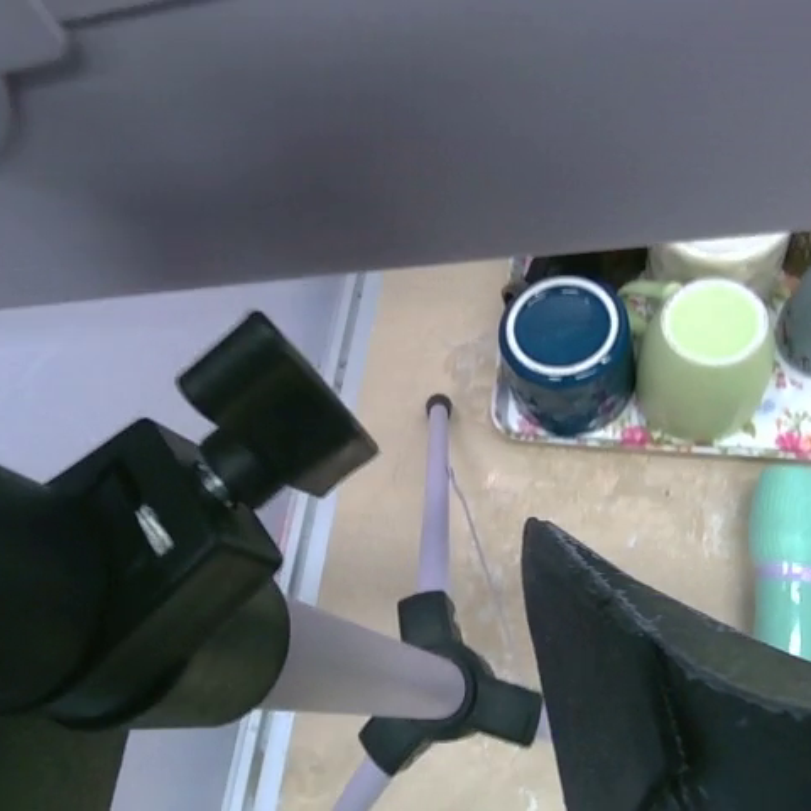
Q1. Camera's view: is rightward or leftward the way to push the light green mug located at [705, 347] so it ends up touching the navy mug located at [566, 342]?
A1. leftward

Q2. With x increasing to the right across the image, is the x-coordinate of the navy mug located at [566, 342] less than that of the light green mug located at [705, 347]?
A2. yes

